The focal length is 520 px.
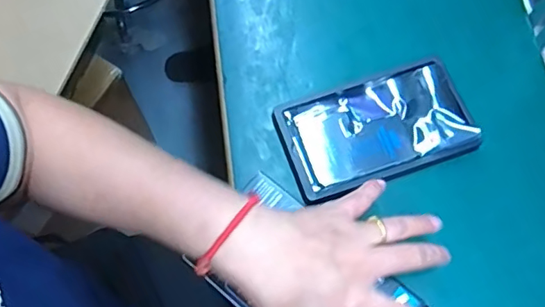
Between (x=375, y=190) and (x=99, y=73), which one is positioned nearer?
(x=375, y=190)

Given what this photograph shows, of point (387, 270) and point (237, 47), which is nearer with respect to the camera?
point (387, 270)

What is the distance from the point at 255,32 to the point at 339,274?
0.258 metres

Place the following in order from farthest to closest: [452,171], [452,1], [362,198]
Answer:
1. [452,1]
2. [452,171]
3. [362,198]

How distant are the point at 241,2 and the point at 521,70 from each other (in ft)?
0.883

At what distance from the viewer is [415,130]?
1.499 ft

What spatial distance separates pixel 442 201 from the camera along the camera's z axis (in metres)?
0.440

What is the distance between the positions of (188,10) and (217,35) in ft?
2.838

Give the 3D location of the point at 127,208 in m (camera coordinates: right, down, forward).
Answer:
(-0.094, 0.036, 0.331)

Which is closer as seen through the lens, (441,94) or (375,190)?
(375,190)

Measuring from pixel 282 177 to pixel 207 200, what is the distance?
11.5cm

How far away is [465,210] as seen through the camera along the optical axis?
1.442ft

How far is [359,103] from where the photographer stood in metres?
0.465

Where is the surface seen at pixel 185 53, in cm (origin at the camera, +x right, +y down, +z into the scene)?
(-21.7, -24.7, 127.6)

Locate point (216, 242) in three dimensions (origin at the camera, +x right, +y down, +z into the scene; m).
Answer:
(-0.035, 0.056, 0.320)

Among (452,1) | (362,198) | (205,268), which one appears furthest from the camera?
(452,1)

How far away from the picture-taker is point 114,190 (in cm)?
33.1

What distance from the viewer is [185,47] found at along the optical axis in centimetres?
129.8

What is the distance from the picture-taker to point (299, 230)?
0.335 meters

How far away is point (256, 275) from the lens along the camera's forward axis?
0.322 m

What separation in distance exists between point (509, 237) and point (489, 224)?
0.059 feet

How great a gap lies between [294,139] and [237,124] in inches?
2.06

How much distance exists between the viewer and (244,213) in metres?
0.328
